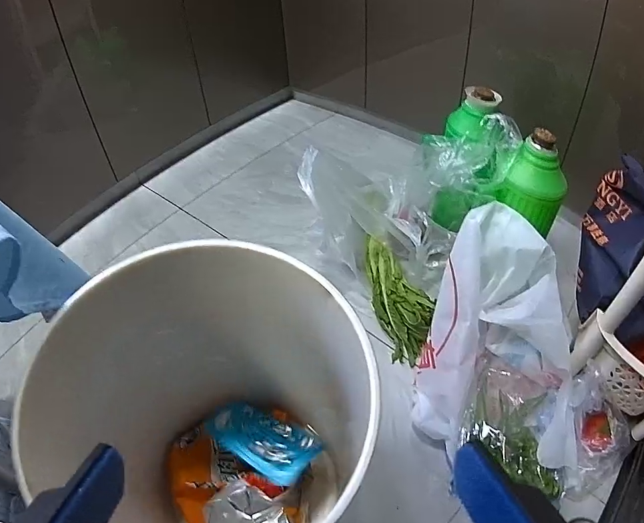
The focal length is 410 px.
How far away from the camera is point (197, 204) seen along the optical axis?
101.1cm

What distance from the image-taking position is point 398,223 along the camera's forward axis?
2.511 ft

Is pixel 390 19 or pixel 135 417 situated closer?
pixel 135 417

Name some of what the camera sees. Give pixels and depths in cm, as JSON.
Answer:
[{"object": "orange snack bag", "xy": [187, 486], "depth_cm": 31.1}, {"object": "blue-faced foil packet", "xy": [267, 436], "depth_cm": 33.3}]

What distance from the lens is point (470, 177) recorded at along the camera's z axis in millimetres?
612

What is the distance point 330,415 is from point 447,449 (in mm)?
400

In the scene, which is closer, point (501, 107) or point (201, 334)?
point (201, 334)

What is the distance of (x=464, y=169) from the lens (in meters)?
0.61

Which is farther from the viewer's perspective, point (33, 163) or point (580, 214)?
point (580, 214)

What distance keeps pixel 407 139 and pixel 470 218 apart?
659mm

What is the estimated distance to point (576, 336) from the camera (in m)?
0.58

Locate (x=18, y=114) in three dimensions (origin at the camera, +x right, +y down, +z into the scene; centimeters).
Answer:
(-66.0, -36.7, 69.5)

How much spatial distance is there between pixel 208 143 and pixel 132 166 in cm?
26.3

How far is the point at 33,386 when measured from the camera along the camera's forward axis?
179 millimetres

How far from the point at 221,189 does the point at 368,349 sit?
940 mm

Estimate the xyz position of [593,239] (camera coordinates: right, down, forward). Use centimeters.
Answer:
(44.5, -5.4, 56.9)

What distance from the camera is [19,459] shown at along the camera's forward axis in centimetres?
14.4

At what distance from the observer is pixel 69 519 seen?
0.203ft
